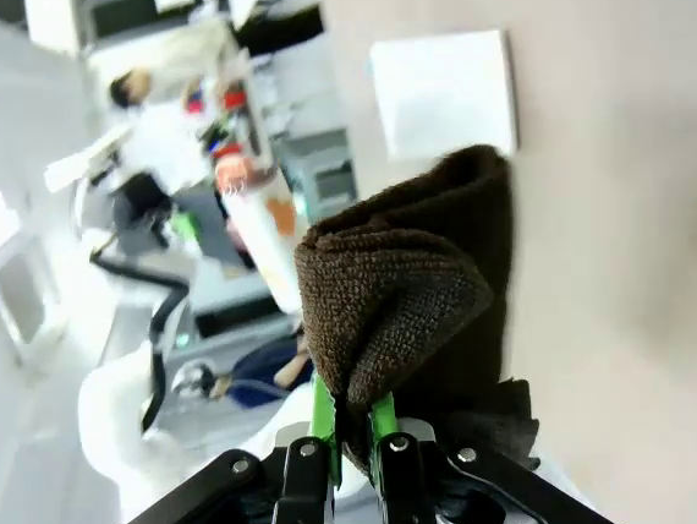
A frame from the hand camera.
Determine whether the spot at pixel 542,219 or the cloth located at 410,287 is closer to the camera.
cloth located at 410,287

Give an estimate of the distance between the spot at pixel 549,287 and the cloth located at 410,287. Give it in m.
0.3

So how far is the spot at pixel 302,157 from the spot at pixel 624,481? Give it in m.
2.1

Could you estimate how far the spot at pixel 302,157 is from the camera? Give it in m.
2.2

what is the distance from camera to the spot at pixel 9,306 minus the distance to the spot at pixel 549,287
Give it in m.
1.7

Taking depth into account, what's the distance between the spot at pixel 0,152 and the spot at pixel 542,219? Give it in m.
3.4

closest to cam between the spot at pixel 17,43 and the spot at pixel 624,481?
spot at pixel 624,481

Find the depth of the spot at pixel 0,152. Give it in m.
2.4

